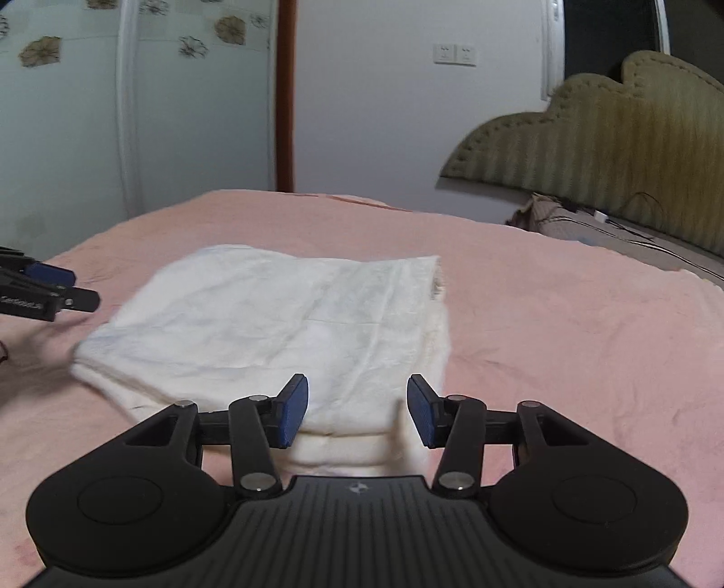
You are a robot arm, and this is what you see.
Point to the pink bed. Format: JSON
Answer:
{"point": [566, 326]}
